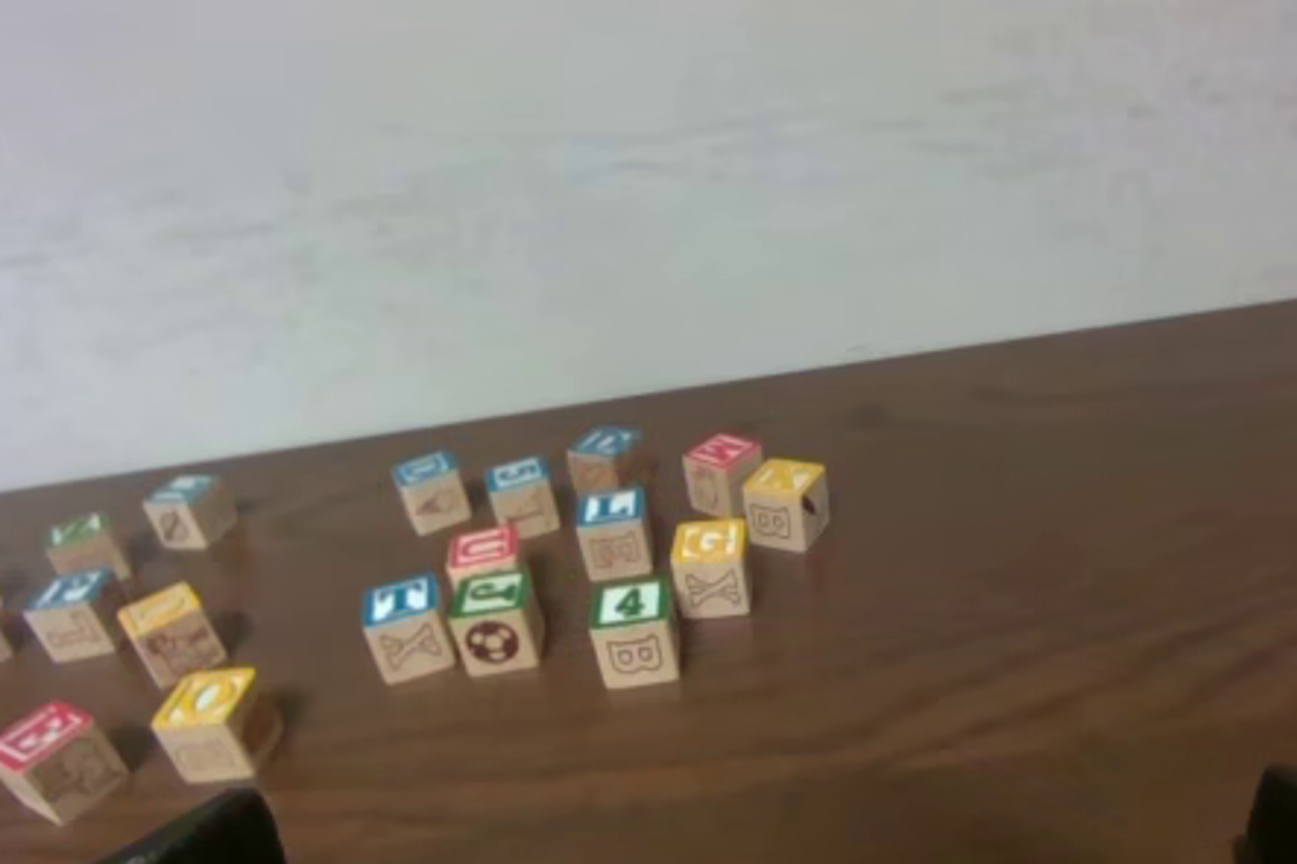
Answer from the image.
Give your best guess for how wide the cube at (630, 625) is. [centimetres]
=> 3.2
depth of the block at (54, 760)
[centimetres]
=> 34.1
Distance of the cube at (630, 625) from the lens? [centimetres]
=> 36.2
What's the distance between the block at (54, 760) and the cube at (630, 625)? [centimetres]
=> 21.4
